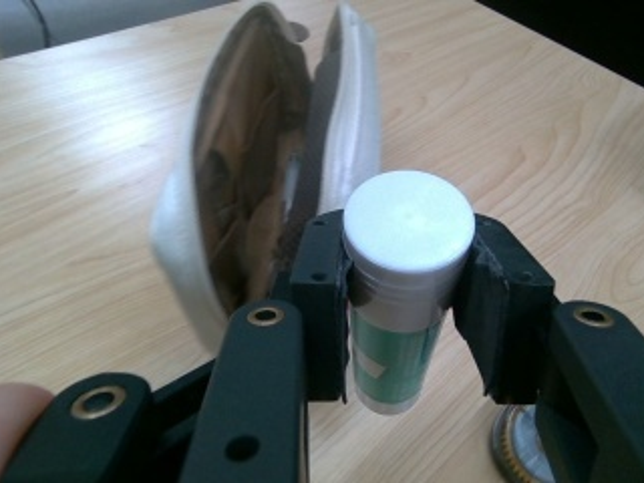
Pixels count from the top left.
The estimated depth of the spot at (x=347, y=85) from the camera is 19.5 centimetres.
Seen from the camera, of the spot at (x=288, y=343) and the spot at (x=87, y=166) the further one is the spot at (x=87, y=166).
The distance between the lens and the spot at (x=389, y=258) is 8.3 centimetres.
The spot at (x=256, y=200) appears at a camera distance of 27.3 centimetres.
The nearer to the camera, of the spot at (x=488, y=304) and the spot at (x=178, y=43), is the spot at (x=488, y=304).
